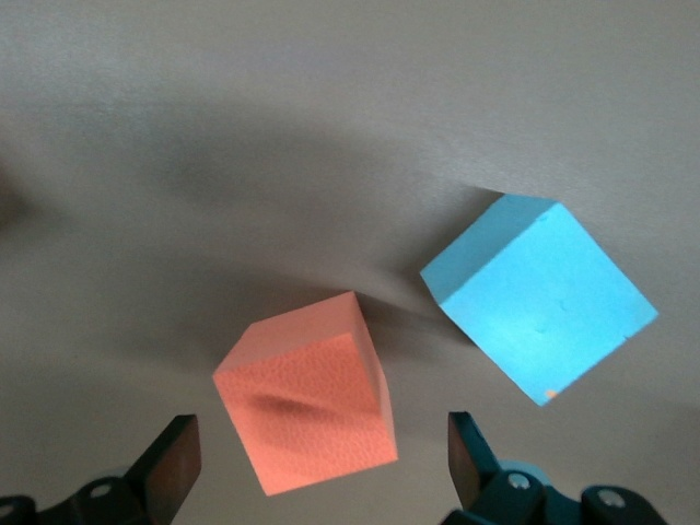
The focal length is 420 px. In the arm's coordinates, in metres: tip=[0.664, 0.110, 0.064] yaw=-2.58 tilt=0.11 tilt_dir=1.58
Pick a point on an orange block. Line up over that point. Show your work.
Orange block: pixel (307, 401)
Going straight down, the gripper lands at: (326, 410)
Error right in the picture ≈ -0.007 m
Error up in the picture ≈ 0.003 m
Picture right, in the arm's axes = (cos(yaw), sin(yaw)) = (cos(-2.58), sin(-2.58)) = (-0.846, -0.533)
Picture up, in the arm's axes = (-sin(yaw), cos(yaw)) = (0.533, -0.846)
Move = error right × picture right + error up × picture up = -0.007 × (-0.846, -0.533) + 0.003 × (0.533, -0.846) = (0.008, 0.001) m
Goal = tip + move = (0.664, 0.110) + (0.008, 0.001) = (0.672, 0.111) m
Length of the move = √(0.008² + 0.001²) = 0.008 m
Lined up before moving (within 0.02 m)? 0.008 < 0.02, so yes
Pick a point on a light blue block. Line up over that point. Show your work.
Light blue block: pixel (539, 307)
Going straight down, the gripper lands at: (326, 410)
Error right in the picture ≈ 0.083 m
Error up in the picture ≈ 0.041 m
Picture right, in the arm's axes = (cos(yaw), sin(yaw)) = (cos(-2.58), sin(-2.58)) = (-0.846, -0.533)
Picture up, in the arm's axes = (-sin(yaw), cos(yaw)) = (0.533, -0.846)
Move = error right × picture right + error up × picture up = 0.083 × (-0.846, -0.533) + 0.041 × (0.533, -0.846) = (-0.048, -0.079) m
Goal = tip + move = (0.664, 0.110) + (-0.048, -0.079) = (0.616, 0.031) m
Length of the move = √((-0.048)² + (-0.079)²) = 0.092 m
Lined up before moving (within 0.02 m)? 0.092 ≥ 0.02, so no
